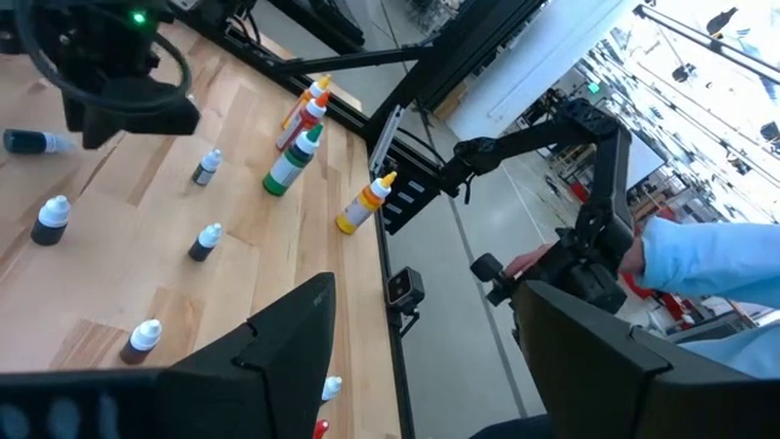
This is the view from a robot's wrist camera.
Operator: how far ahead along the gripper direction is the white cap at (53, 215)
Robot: 177 mm in the pointing direction.
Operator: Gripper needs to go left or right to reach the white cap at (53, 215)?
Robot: From what I can see, left.
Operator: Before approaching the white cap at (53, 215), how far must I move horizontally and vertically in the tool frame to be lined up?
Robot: It's 263 mm to the left and 38 mm down in the gripper's frame.
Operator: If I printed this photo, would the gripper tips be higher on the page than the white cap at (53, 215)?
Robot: No.
